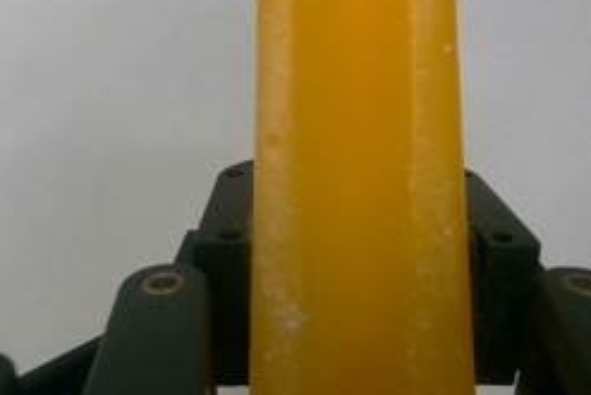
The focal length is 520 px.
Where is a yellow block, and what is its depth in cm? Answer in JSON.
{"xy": [362, 341], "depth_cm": 7.3}
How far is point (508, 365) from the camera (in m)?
0.084
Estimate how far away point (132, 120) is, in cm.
19.4
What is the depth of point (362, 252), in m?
0.076
